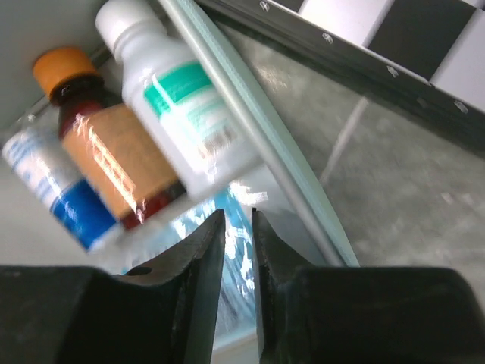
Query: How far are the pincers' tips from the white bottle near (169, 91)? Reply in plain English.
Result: The white bottle near (169, 91) lies roughly 6.8 cm from the fingertips.
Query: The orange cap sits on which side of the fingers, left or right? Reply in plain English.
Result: To center on the orange cap, the arm must translate left.
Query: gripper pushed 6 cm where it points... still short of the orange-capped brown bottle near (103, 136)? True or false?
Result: False.
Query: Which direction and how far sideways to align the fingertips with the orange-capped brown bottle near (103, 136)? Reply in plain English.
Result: Taken left-right from the claw, the orange-capped brown bottle near (103, 136) is located 6.6 cm left.
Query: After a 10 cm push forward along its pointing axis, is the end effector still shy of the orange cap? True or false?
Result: False.
